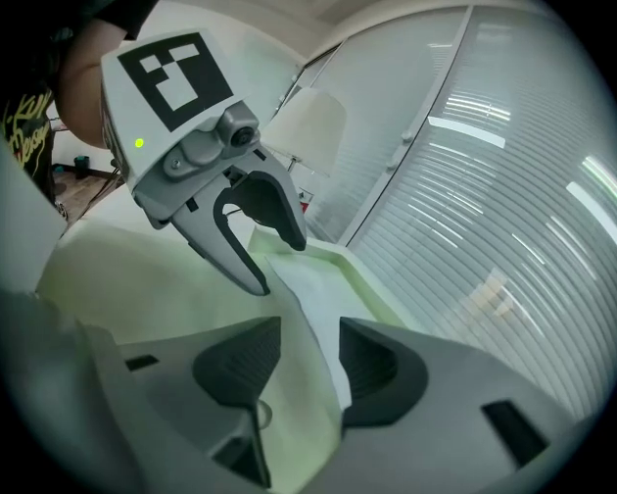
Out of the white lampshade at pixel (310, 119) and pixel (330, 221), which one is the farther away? pixel (330, 221)
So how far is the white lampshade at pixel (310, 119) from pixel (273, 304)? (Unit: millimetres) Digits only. 337
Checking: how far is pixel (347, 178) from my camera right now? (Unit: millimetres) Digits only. 479
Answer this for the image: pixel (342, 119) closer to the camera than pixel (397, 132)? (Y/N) Y
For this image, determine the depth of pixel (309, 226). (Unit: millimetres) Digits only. 592
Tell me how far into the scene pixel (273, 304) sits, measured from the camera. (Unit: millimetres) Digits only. 181
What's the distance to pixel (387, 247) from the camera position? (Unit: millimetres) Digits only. 349
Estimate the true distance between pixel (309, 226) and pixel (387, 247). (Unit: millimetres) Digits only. 321
